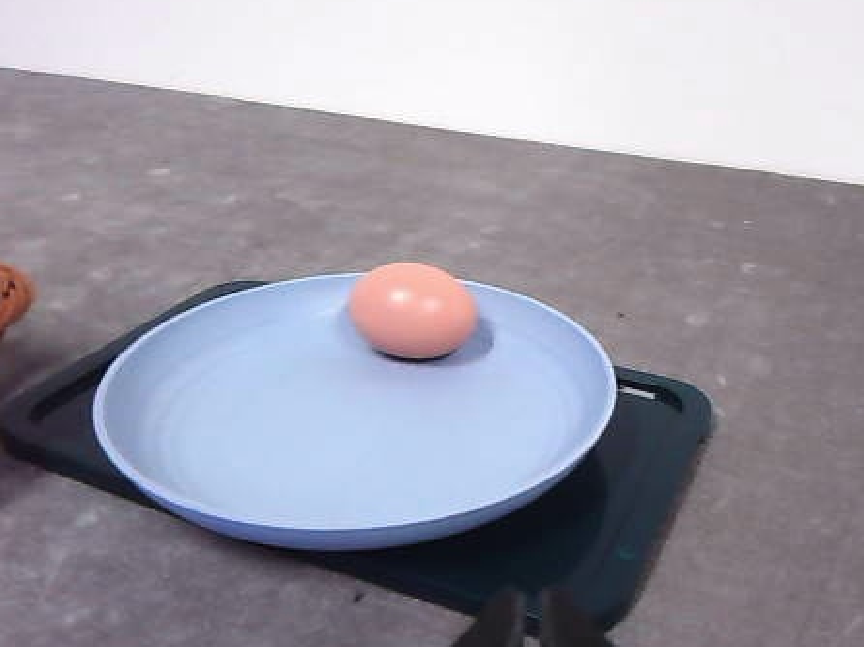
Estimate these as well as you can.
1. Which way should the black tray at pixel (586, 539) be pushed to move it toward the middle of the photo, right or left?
Left
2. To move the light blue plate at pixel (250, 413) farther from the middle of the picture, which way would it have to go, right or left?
Left
